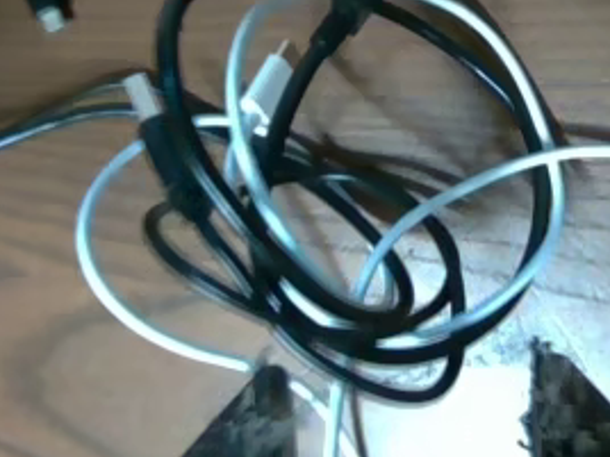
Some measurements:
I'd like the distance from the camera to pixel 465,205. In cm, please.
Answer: 20.4
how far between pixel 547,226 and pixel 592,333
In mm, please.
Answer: 35
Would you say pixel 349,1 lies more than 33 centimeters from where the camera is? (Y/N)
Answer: N
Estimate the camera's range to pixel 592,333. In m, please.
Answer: 0.195
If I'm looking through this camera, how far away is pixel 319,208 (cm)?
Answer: 22.5
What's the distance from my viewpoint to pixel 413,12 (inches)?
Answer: 7.8
